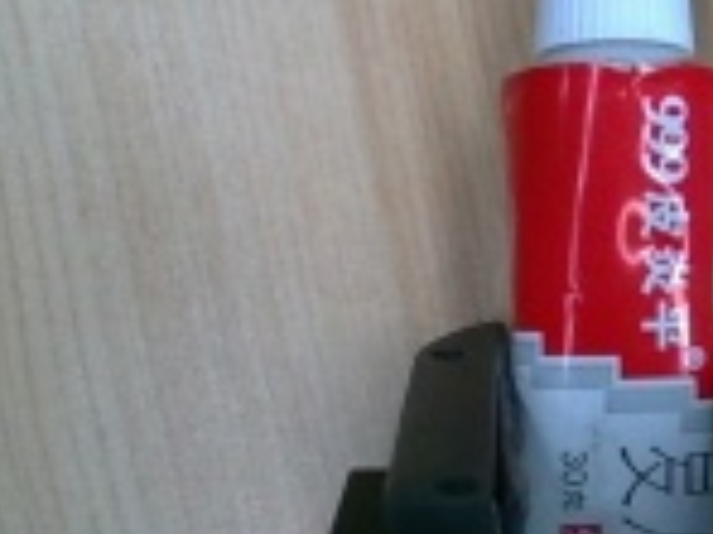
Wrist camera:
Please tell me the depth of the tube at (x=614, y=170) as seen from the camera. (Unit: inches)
3.2

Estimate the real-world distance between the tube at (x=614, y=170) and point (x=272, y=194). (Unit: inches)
1.8

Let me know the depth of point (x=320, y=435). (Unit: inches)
4.5

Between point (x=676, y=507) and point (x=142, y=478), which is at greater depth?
point (x=142, y=478)

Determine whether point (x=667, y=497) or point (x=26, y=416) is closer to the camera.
point (x=667, y=497)

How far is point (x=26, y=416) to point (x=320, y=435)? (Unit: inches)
1.3

